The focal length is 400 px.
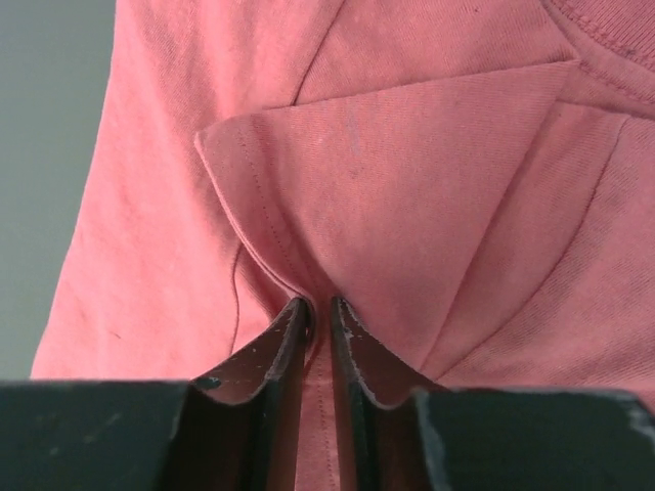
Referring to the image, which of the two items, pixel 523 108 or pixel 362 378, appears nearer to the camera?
pixel 362 378

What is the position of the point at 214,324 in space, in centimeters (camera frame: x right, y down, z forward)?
(-4.9, 3.3, 17.2)

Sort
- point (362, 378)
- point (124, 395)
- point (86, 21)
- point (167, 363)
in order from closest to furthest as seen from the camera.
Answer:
point (124, 395) → point (362, 378) → point (86, 21) → point (167, 363)

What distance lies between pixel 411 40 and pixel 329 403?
134 mm

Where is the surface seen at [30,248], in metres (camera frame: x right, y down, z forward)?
(-0.166, 0.000, 0.222)

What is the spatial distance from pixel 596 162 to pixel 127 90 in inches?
6.68

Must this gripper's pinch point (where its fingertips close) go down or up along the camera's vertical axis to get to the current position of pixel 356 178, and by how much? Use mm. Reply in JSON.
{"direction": "up", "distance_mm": 45}

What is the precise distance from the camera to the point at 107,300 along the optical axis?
0.197 m

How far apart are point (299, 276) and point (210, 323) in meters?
0.051

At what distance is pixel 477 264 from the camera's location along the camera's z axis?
0.132 metres

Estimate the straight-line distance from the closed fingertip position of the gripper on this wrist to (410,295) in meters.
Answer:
0.034

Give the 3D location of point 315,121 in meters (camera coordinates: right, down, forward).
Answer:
(-0.004, -0.044, 0.139)

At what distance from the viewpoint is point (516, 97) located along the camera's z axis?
113mm

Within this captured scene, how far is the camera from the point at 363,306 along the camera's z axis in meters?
0.150

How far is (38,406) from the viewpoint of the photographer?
0.105 feet

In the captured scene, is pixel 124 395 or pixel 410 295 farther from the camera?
pixel 410 295

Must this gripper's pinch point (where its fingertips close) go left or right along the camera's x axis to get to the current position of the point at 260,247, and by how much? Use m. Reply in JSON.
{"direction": "left", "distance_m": 0.021}

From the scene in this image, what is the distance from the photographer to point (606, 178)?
0.110 meters

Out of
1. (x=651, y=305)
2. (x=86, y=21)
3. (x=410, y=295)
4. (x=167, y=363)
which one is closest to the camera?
(x=651, y=305)

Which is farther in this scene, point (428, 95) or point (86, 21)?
point (86, 21)

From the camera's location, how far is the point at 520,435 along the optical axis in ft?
0.103

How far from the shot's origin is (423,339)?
146 millimetres

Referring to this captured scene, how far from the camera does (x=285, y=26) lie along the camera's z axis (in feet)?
0.431

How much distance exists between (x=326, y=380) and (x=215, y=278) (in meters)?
0.061

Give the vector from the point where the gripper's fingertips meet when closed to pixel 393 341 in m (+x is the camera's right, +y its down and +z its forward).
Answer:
(0.028, 0.014, 0.001)

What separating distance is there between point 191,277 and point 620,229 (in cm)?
15.5

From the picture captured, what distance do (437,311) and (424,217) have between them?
3.4 cm
